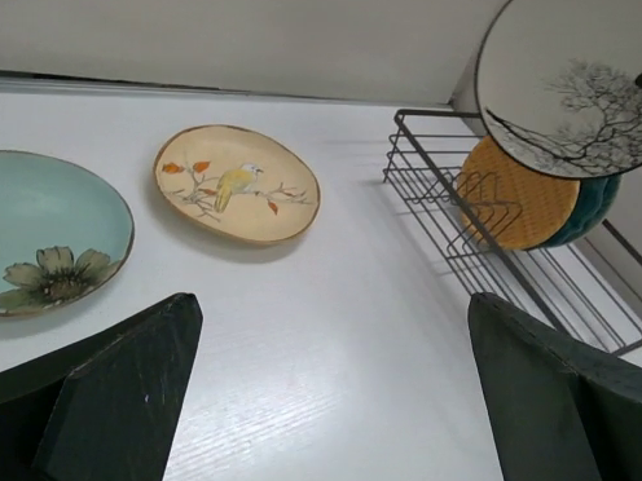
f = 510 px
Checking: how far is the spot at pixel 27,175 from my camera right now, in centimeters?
About 51.3 cm from the camera.
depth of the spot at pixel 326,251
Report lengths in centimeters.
Somewhere near 60.9 cm.
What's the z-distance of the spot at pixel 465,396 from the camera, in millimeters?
535 mm from the camera.
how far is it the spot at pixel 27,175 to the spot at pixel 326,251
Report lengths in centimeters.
Estimated: 32.0 cm.
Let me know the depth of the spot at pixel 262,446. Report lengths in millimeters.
Roughly 426 mm from the viewpoint.
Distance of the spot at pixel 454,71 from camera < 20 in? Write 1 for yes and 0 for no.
0
